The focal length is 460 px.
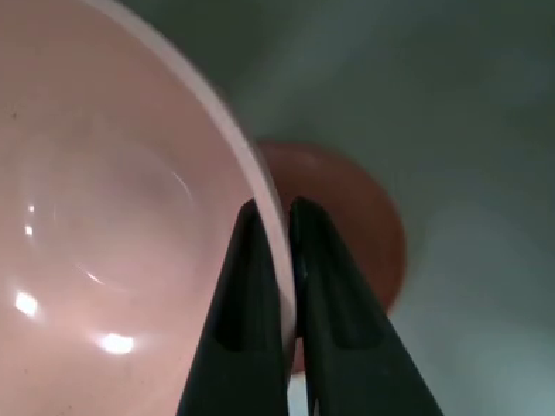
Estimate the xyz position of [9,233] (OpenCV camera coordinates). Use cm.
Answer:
(-9.9, 1.0, 16.4)

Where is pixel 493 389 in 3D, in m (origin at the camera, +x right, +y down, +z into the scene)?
(0.092, 0.078, 0.198)

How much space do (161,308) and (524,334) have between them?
15.9cm

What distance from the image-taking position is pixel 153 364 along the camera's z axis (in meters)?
0.158

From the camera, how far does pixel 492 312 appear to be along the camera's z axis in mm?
217

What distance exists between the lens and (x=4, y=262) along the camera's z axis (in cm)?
16.4

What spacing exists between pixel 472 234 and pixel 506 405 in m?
0.080

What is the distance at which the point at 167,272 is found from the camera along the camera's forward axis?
0.166m

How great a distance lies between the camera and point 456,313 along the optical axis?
0.717 ft

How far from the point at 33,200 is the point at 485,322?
0.654 ft

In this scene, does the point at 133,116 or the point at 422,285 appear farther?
the point at 422,285

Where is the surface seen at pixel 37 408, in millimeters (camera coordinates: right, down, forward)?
(-82, 68, 149)

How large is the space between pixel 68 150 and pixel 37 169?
15mm

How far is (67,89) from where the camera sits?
0.143 metres

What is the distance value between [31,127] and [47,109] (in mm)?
10

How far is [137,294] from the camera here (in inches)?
6.61

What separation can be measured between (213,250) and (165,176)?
3.0cm

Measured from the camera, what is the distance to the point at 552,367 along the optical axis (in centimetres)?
20.0

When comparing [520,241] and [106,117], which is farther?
[520,241]

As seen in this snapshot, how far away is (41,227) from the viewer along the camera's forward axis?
168 mm

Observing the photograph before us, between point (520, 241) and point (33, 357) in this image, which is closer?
point (33, 357)
